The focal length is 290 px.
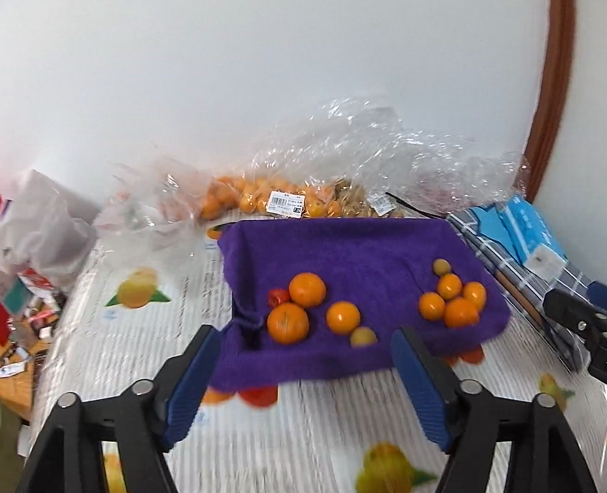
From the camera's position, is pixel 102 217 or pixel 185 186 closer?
pixel 102 217

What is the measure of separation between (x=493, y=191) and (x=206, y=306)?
1.949ft

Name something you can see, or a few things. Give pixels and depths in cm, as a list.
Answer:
- purple towel (358, 253): 39.5 cm

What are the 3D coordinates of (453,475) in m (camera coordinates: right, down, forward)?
(0.033, 0.050, 0.041)

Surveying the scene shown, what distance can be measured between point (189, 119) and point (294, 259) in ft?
1.018

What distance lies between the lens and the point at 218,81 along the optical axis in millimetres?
405

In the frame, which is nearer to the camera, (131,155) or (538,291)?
(538,291)

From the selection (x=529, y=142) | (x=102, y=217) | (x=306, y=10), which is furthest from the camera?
(x=529, y=142)

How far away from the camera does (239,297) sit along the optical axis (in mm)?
283

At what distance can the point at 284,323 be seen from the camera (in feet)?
0.868

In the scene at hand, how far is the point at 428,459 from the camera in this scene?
0.185m

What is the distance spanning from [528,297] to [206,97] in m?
0.590

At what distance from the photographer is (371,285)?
0.350m

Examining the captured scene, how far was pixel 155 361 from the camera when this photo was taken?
0.247 metres

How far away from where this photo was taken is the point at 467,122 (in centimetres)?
50.7

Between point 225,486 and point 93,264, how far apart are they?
1.145ft

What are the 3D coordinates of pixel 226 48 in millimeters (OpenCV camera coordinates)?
(-125, -324, 372)

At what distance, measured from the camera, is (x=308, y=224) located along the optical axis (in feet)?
1.298
